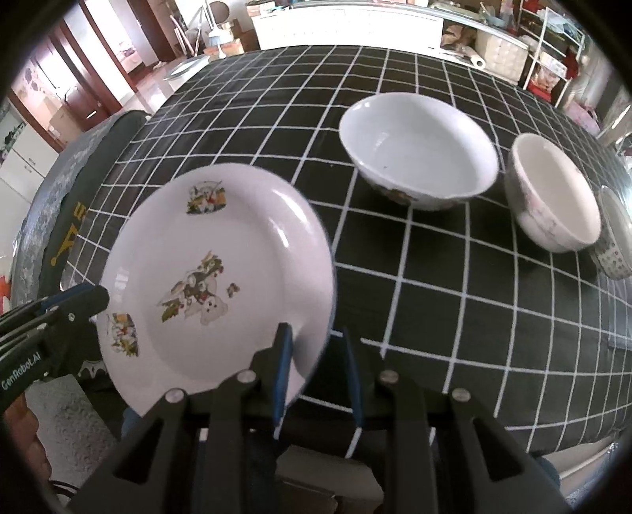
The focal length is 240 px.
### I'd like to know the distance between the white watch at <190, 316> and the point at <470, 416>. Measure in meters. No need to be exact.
I don't see any white watch in this image.

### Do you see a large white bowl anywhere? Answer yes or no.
yes

